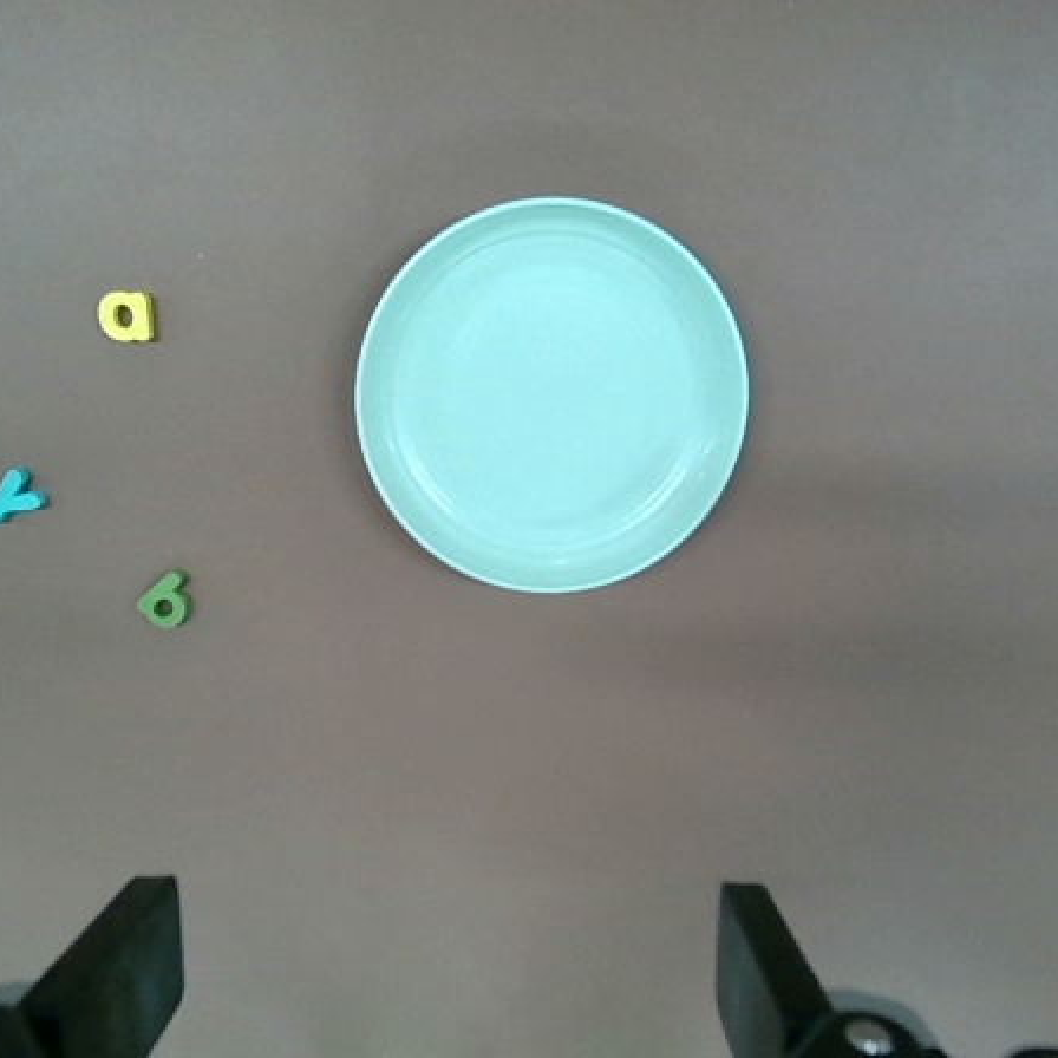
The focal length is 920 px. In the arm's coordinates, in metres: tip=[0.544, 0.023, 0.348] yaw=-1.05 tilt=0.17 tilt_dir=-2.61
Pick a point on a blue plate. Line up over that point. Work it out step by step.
Blue plate: at (551, 379)
Going straight down, the gripper lands at: (489, 497)
Gap right in the picture ≈ 0.034 m
Gap up in the picture ≈ 0.063 m
Picture right, in the arm's axes = (cos(yaw), sin(yaw)) = (cos(-1.05), sin(-1.05)) = (0.498, -0.867)
Picture up, in the arm's axes = (-sin(yaw), cos(yaw)) = (0.867, 0.498)
Move = gap right × picture right + gap up × picture up = 0.034 × (0.498, -0.867) + 0.063 × (0.867, 0.498) = (0.072, 0.002) m
Target = tip + move = (0.544, 0.023) + (0.072, 0.002) = (0.616, 0.025) m
Length of the move = √(0.072² + 0.002²) = 0.072 m
Lined up already (within 0.02 m)? 0.072 ≥ 0.02, so no
